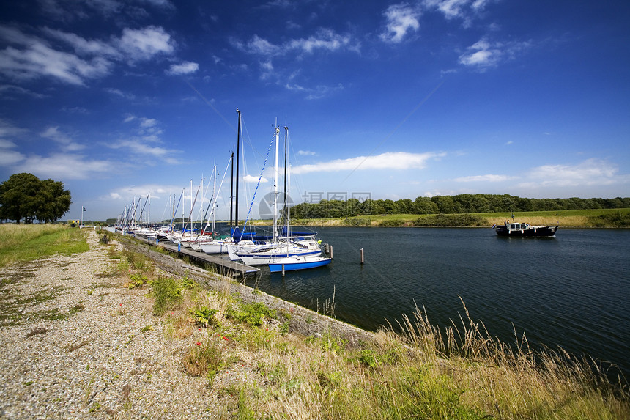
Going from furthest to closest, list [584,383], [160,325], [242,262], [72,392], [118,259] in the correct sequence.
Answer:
[242,262] → [118,259] → [160,325] → [584,383] → [72,392]

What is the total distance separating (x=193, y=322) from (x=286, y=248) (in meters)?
17.0

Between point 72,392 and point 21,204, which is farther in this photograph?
point 21,204

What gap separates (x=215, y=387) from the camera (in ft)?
16.0

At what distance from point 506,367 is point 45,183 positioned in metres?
79.9

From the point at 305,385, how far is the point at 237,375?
174 cm

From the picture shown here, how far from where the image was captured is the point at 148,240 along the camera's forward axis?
46.1 meters

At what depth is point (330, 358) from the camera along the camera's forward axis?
18.8 ft

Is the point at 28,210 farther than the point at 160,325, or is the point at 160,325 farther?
the point at 28,210

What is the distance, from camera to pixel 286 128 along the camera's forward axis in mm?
29766

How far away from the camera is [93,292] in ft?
34.6

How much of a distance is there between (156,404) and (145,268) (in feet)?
43.0

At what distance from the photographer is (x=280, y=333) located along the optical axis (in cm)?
825

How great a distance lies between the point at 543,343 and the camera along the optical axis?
10.8 metres

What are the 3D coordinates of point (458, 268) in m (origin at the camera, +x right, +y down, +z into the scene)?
(13.89, 5.68, 24.97)

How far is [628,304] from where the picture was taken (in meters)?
14.8

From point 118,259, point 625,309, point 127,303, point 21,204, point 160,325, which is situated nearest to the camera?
point 160,325

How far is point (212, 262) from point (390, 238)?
40.4m

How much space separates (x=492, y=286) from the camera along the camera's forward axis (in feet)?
61.6

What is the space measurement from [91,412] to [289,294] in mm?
14362

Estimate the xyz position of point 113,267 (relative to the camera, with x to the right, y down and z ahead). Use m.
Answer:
(-12.36, 3.50, 15.77)

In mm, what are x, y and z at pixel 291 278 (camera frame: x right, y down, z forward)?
(-2029, 5990, 22641)
